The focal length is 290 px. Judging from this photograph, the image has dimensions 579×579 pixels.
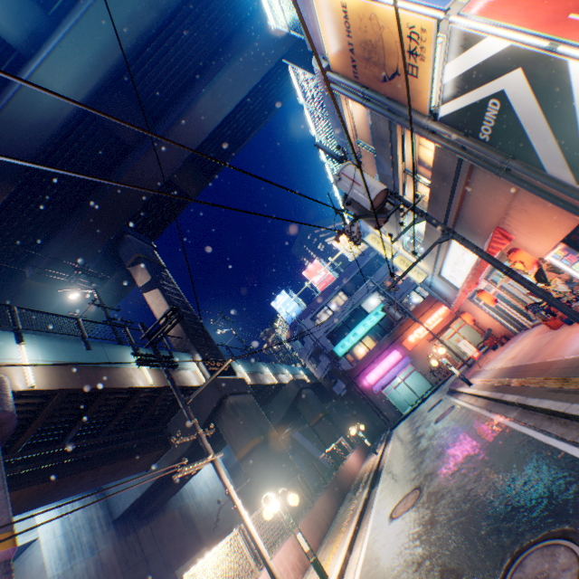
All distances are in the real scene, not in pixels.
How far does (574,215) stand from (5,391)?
15.7 metres

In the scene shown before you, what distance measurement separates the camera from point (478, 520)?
495 cm

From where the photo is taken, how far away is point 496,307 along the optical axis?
1742 cm

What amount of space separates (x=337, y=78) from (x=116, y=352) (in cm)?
1496

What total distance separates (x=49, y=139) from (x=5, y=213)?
6603 millimetres

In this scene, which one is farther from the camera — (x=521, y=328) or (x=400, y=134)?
(x=521, y=328)

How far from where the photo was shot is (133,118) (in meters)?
20.1

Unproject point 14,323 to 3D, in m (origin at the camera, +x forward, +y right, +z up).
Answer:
(10.58, -10.07, -1.24)

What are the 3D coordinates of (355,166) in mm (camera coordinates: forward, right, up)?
(9133, 2069, 3896)

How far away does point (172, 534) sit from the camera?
61.4 ft

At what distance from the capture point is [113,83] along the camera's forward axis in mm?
18188

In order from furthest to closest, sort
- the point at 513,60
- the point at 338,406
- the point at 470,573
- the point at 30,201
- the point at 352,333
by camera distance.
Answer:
the point at 338,406, the point at 352,333, the point at 30,201, the point at 513,60, the point at 470,573

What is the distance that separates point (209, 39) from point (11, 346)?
2214cm

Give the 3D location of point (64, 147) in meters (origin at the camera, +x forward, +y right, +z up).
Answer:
(19.14, -14.86, 9.36)

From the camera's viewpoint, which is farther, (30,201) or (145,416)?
(30,201)

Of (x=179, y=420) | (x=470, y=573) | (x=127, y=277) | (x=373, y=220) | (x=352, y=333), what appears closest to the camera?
(x=470, y=573)

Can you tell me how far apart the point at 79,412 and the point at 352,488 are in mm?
13961

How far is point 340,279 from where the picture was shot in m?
35.8

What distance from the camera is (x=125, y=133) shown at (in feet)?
66.8

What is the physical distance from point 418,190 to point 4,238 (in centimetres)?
2723

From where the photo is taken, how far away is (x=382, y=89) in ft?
30.6

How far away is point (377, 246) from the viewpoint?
72.3ft

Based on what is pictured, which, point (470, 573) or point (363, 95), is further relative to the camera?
point (363, 95)
